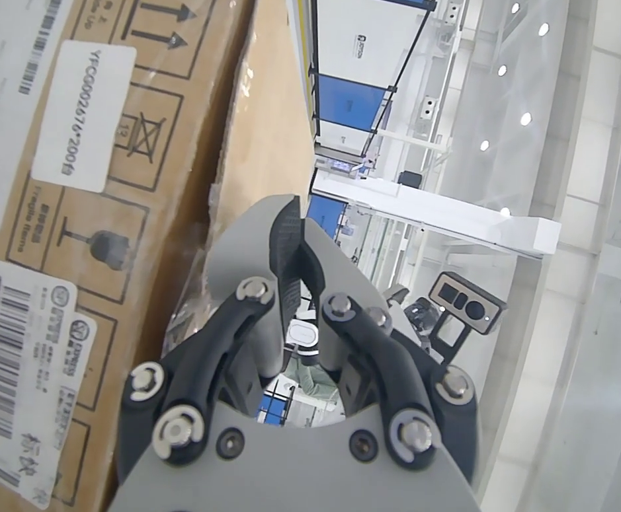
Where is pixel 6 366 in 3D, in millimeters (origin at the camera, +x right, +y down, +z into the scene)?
(-104, 39, 102)

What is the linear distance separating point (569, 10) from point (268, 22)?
6128 mm

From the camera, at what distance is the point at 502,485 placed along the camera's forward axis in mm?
3943

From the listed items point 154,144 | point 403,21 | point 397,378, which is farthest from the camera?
point 403,21

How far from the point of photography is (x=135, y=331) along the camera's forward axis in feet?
0.325

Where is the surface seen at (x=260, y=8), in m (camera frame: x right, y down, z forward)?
(-0.017, -0.083, 0.096)

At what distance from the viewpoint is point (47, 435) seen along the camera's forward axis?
103 mm

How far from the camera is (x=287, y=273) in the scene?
11.3 centimetres

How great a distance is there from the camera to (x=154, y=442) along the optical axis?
6.0 centimetres

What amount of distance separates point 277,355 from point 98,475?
7.5 centimetres

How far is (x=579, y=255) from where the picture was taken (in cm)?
384.5

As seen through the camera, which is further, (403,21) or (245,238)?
(403,21)

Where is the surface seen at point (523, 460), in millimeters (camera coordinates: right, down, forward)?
(2525, 2441, 3910)

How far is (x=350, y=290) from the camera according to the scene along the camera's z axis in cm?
9.8

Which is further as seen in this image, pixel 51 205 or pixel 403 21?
pixel 403 21

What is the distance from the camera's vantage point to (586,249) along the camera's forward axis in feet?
12.584

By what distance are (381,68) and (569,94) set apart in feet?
9.042

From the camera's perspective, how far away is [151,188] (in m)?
0.094

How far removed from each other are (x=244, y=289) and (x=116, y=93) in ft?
0.245

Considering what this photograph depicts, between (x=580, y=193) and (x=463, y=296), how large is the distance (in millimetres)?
4777

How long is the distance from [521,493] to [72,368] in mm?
5459

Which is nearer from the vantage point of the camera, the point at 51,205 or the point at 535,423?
the point at 51,205

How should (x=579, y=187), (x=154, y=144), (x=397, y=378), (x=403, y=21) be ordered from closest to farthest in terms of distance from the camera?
(x=397, y=378) → (x=154, y=144) → (x=403, y=21) → (x=579, y=187)
